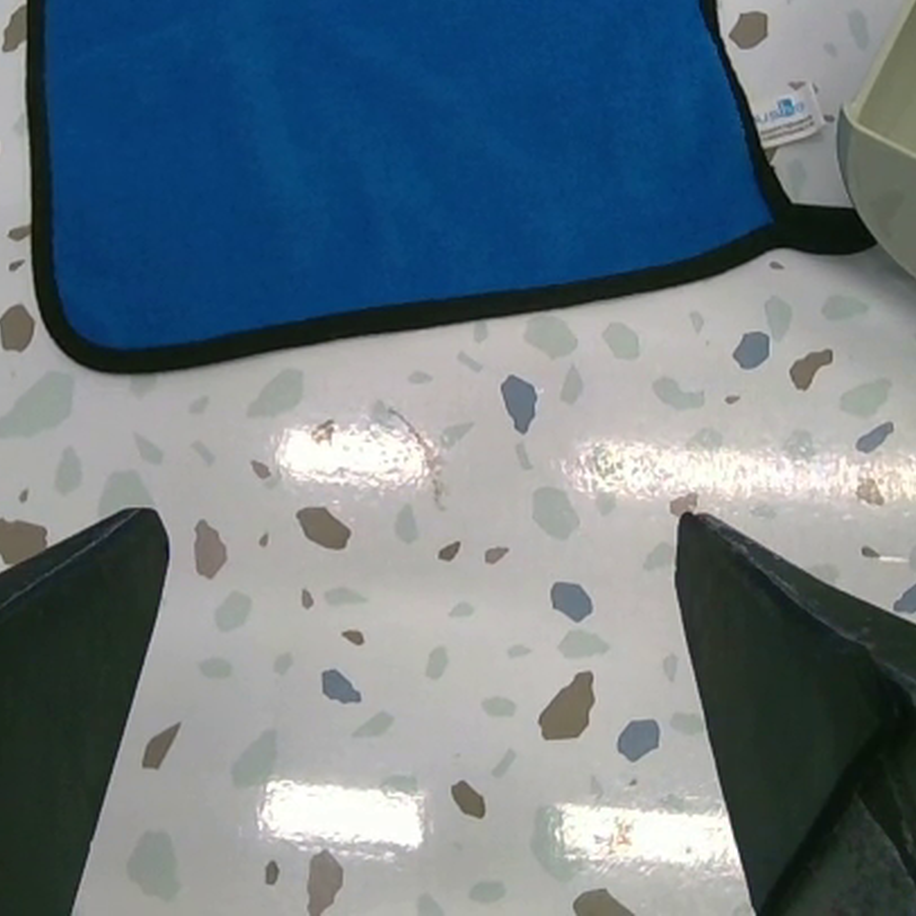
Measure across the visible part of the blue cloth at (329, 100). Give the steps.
Physical size ≈ 28.4 cm
Edge pixels: (39, 100), (741, 100)
Apparent size = 741 − 39 = 702 px
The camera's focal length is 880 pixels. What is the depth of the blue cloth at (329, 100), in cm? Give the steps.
Distance = focal length × physical size / apparent size = 880 × 28.4 / 702 = 35.6 cm
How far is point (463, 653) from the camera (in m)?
0.31
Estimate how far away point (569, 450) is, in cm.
32.4
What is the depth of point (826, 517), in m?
0.32
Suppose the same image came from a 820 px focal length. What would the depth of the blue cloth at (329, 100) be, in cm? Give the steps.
Distance = focal length × physical size / apparent size = 820 × 28.4 / 702 = 33.2 cm
